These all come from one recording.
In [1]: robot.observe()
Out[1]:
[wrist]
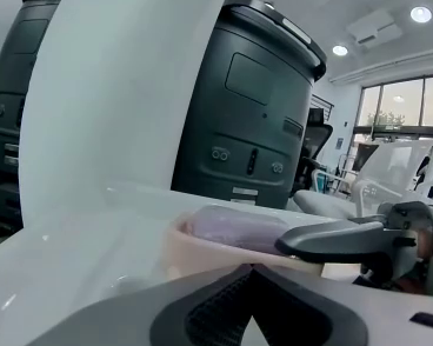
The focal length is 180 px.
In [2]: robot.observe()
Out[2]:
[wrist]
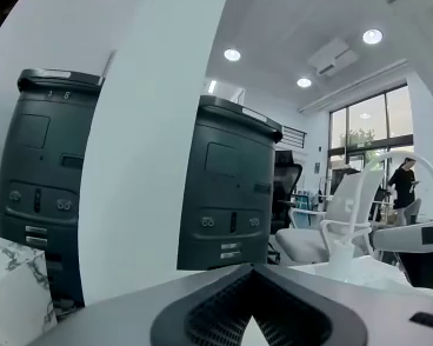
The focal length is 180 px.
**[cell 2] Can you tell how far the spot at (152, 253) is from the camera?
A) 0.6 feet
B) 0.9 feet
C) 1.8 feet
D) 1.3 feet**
D) 1.3 feet

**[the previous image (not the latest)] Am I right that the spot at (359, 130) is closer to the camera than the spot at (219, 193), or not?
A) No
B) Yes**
A) No

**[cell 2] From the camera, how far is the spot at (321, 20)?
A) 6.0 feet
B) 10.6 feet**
B) 10.6 feet

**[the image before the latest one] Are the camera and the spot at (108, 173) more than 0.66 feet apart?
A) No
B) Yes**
B) Yes

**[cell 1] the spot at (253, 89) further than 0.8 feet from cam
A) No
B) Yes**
B) Yes

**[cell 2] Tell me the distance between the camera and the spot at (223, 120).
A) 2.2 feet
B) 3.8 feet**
A) 2.2 feet

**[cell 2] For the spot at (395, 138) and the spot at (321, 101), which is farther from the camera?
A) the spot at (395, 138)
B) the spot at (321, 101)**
B) the spot at (321, 101)

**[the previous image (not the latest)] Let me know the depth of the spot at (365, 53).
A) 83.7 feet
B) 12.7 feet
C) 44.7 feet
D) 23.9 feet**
B) 12.7 feet

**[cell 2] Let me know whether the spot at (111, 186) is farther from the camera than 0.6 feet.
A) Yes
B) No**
A) Yes

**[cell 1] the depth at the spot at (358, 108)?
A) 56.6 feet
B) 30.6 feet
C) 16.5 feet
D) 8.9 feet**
C) 16.5 feet

